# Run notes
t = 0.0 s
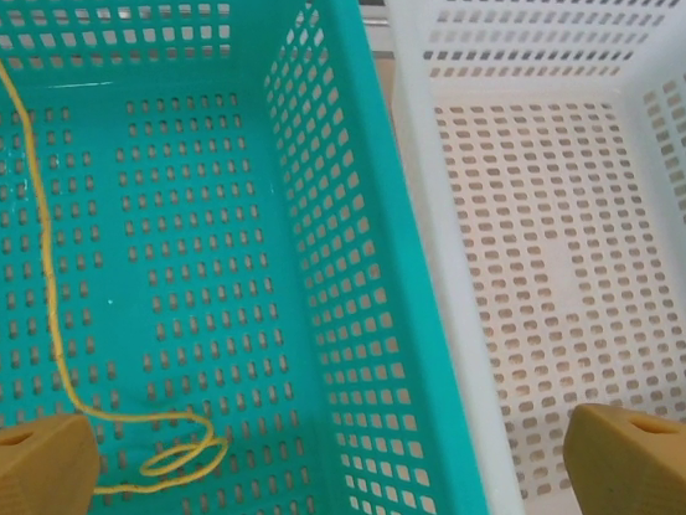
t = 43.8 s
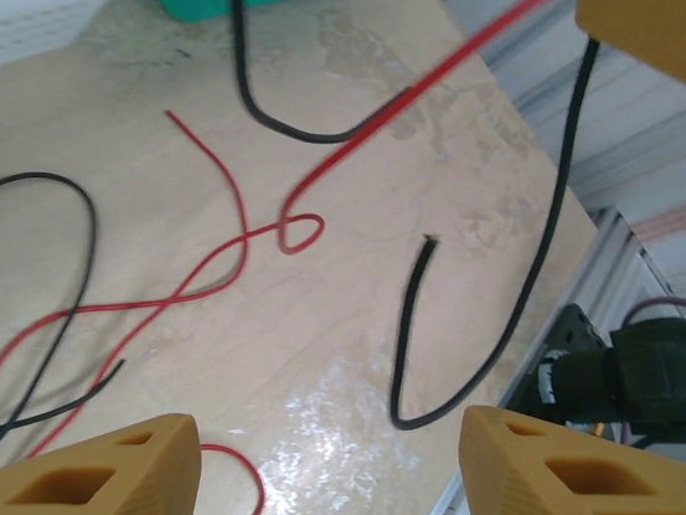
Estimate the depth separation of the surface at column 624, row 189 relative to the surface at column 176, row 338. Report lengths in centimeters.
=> Approx. 35.2 centimeters
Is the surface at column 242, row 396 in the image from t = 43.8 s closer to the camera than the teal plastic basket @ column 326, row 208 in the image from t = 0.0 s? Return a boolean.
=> False
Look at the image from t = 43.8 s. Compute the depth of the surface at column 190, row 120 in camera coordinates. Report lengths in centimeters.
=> Approx. 33.7 centimeters
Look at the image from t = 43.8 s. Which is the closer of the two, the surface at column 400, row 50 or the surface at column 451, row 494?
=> The surface at column 451, row 494
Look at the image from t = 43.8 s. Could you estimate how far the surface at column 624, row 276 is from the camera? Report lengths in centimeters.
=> Approx. 61.0 centimeters
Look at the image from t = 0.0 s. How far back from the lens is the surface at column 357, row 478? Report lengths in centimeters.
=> Approx. 24.1 centimeters
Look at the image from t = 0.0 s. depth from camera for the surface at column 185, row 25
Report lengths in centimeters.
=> Approx. 26.9 centimeters
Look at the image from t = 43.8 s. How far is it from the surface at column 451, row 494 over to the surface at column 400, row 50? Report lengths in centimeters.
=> Approx. 41.6 centimeters
